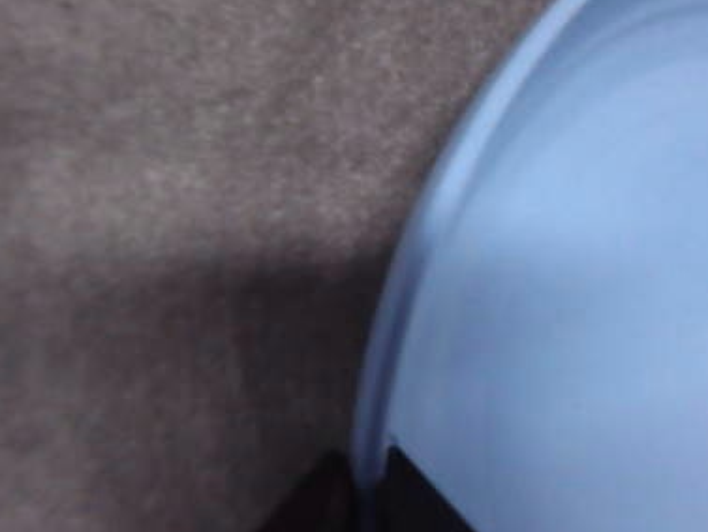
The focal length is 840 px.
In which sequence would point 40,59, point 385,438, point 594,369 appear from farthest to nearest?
point 594,369
point 40,59
point 385,438

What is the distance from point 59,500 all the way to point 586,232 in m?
0.109

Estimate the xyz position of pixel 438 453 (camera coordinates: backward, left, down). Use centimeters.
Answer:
(-15.1, -1.5, 3.4)

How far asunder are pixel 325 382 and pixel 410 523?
0.074 meters

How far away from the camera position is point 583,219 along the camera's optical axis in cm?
16.3

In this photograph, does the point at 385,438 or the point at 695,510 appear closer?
the point at 385,438

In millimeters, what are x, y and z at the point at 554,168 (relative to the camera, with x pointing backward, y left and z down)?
(-158, -37, -18)

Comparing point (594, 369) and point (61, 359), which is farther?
point (594, 369)

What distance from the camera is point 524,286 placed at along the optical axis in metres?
0.159

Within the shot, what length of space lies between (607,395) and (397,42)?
8.3 cm

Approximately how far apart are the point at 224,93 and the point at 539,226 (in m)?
0.063

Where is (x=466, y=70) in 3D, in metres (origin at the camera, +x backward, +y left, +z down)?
(-0.175, -0.023, -0.040)

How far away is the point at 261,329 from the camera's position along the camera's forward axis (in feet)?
0.531

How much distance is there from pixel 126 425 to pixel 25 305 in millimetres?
28

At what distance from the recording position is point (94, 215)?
148mm

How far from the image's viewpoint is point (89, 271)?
0.148 m

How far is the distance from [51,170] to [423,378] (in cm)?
7.3

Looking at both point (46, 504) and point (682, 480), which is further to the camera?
point (682, 480)

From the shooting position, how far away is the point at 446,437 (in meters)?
0.152

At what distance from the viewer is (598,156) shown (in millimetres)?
161

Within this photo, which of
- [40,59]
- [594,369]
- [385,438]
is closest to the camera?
[385,438]

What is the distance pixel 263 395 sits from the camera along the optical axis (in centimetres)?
16.3

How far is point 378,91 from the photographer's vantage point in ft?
0.549
